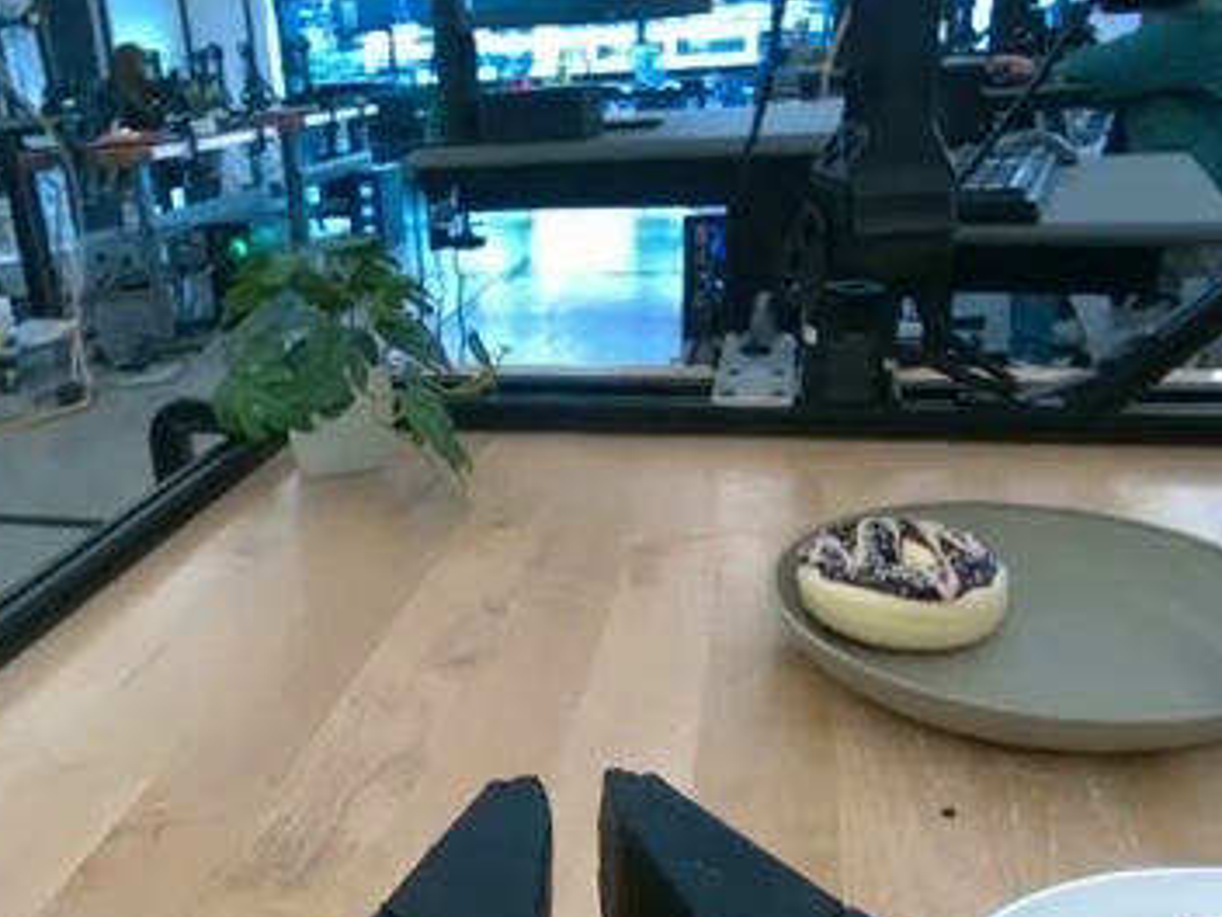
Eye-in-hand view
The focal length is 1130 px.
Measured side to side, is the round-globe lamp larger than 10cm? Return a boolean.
I don't see the round-globe lamp anywhere in the frame.
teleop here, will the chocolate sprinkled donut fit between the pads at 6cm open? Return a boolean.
False
